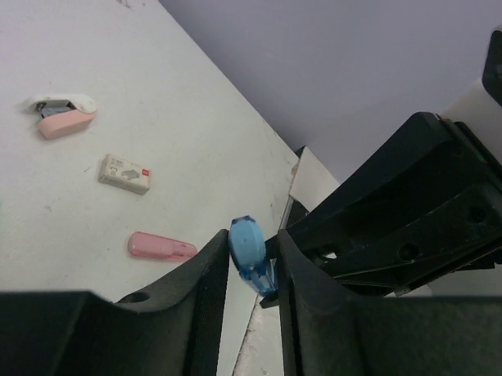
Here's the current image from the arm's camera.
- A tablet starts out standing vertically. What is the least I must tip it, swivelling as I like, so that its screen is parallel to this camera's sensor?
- about 36°
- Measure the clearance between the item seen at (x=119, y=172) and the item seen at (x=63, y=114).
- about 3.8 cm
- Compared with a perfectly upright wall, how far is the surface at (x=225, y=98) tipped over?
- about 90°
